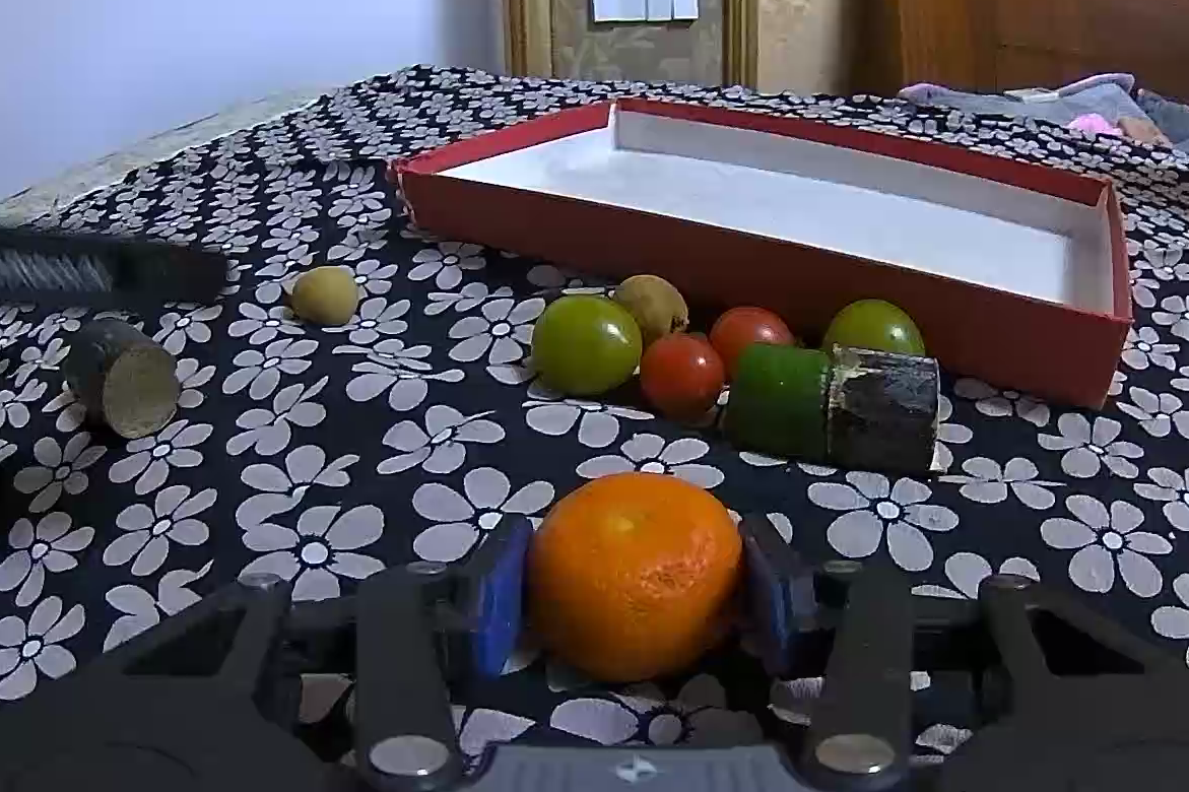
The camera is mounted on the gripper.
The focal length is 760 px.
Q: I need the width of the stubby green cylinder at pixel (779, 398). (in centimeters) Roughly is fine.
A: around 3 centimeters
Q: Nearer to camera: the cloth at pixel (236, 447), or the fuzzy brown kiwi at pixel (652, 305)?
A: the cloth
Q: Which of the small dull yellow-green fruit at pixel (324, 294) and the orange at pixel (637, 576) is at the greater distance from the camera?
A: the small dull yellow-green fruit
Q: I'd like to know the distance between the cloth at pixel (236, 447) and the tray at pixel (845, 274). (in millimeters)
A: around 203 millimeters
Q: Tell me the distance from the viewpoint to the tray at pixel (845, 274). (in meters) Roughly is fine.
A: around 0.24 meters
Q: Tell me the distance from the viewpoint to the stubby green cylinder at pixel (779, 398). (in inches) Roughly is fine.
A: around 8 inches
